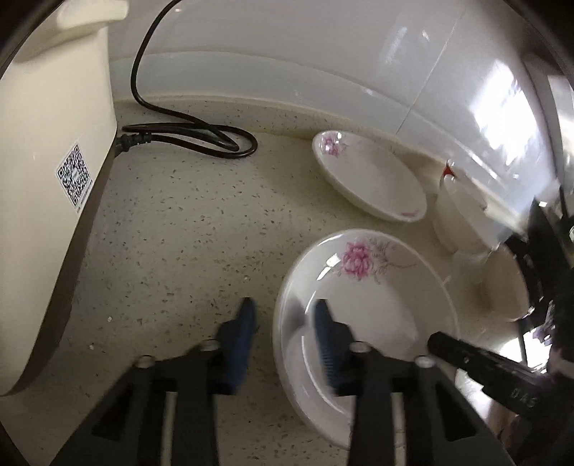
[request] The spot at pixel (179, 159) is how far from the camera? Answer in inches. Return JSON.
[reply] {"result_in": 7.7}
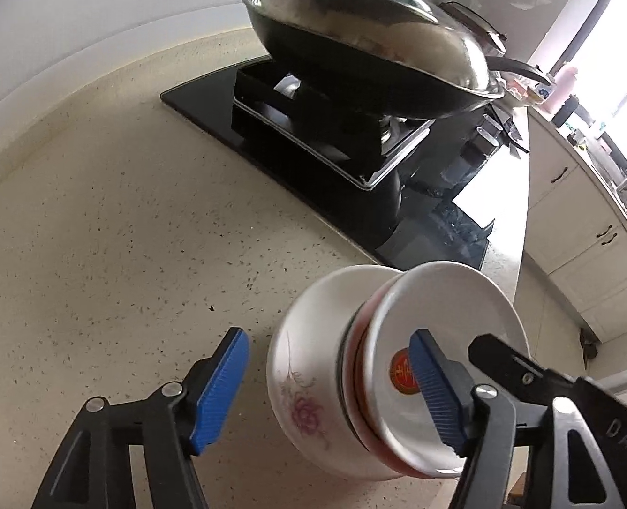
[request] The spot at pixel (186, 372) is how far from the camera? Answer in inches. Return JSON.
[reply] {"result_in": 6.8}
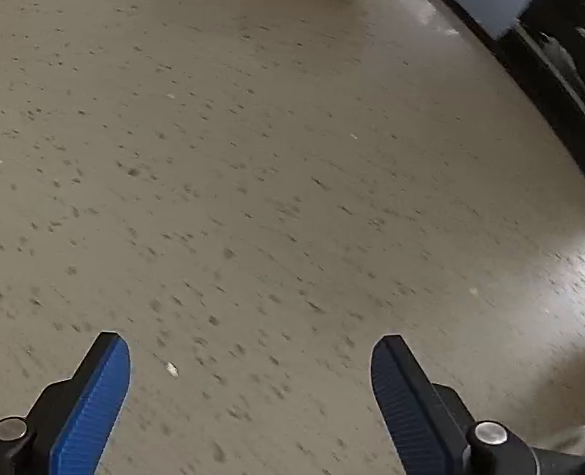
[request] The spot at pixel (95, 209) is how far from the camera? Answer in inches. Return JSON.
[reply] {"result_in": 6.5}
